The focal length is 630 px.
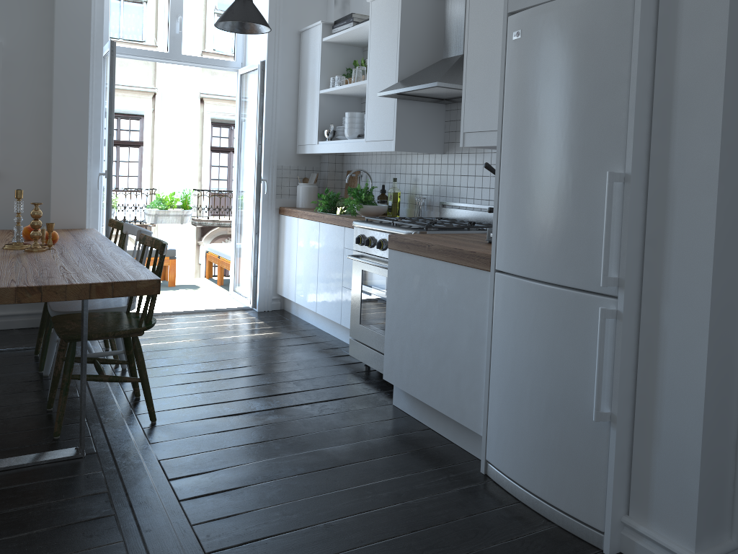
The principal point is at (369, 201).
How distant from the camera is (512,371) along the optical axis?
2.36 m

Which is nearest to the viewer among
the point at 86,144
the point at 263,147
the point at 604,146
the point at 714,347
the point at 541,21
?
the point at 714,347

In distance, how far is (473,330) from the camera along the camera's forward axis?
2.61 m

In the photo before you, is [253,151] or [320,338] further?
[253,151]

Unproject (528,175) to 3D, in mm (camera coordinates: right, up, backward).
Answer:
(580, 93, -2307)

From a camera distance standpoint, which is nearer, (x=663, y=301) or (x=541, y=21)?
(x=663, y=301)

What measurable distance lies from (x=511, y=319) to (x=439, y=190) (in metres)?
1.93

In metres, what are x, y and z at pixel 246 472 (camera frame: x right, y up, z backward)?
(-0.47, -1.05, -2.45)

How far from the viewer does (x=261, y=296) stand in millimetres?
5292

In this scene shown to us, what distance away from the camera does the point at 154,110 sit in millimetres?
12798

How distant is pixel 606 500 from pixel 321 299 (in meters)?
2.85

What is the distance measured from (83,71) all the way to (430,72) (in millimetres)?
2430

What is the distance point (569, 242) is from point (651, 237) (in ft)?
0.86

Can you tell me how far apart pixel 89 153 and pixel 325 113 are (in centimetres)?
177

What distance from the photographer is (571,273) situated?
212 centimetres

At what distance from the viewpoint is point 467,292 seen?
2.64 meters

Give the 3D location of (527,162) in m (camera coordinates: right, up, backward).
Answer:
(0.58, 0.14, -2.31)

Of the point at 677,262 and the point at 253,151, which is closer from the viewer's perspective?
the point at 677,262

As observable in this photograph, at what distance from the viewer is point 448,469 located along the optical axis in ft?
8.38

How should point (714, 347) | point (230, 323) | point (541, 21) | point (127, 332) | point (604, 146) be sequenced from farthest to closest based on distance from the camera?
point (230, 323) → point (127, 332) → point (541, 21) → point (604, 146) → point (714, 347)

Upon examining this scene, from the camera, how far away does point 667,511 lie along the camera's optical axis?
1906 mm

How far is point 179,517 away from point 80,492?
1.37 feet

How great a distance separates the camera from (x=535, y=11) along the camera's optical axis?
2.29 meters
